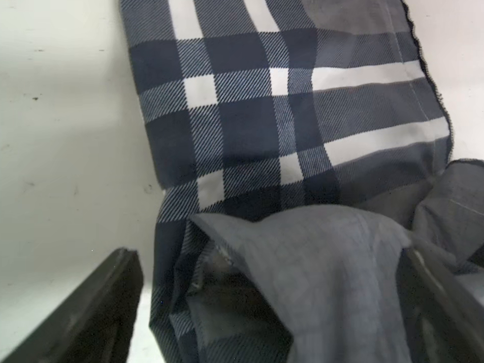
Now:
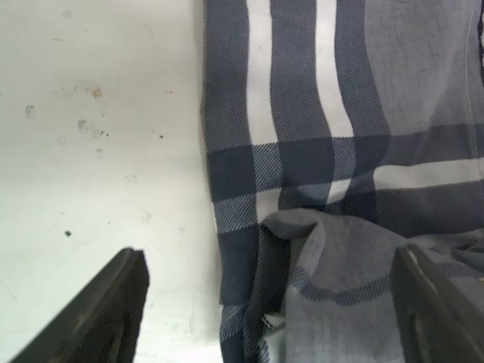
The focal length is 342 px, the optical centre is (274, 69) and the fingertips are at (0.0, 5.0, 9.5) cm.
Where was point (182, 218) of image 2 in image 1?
[76, 180]
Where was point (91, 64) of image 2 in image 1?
out of view
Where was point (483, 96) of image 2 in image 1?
[401, 9]
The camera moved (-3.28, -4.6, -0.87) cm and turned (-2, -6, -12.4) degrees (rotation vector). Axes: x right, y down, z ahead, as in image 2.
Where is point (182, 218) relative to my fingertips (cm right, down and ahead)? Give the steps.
Same point in image 1: (76, 180)
Lens distortion: small
Without the rotation = (76, 180) rotated by (2, 6, 12.4) degrees = (106, 123)
Parallax in y = 123 − 218 = -95 px
Pixels from centre = 123 − 69 = 54 px
Depth = (focal length × move down − pixels from centre × move ahead) / parallax = (342 × (-4.6) − 54 × (-0.87)) / (-95) = (-1573.2 − (-46.98)) / (-95) = -1526.22 / (-95) = 16.1 cm
Right of the camera ≈ -4.3 cm
Down from the camera ≈ 6.5 cm
From the fingertips = (right, down, depth) − fingertips = (-4.3, 6.5, 16.1) − (0.0, 5.0, 9.5) = (-4.3, 1.5, 6.6) cm
Between the fingers? no
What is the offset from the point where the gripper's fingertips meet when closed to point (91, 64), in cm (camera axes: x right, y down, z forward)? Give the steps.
Same point in image 1: out of view, so can't triangulate
Estimated depth ≈ 16.3 cm
Right of the camera = (x − centre x) × depth / focal length = (91 − 274) × 16.3 / 342 = -8.7 cm
Down from the camera = (y − centre y) × depth / focal length = (64 − 69) × 16.3 / 342 = -0.2 cm
From the fingertips = (right, down, depth) − fingertips = (-8.7, -0.2, 16.3) − (0.0, 5.0, 9.5) = (-8.7, -5.2, 6.8) cm
Between the fingers? no
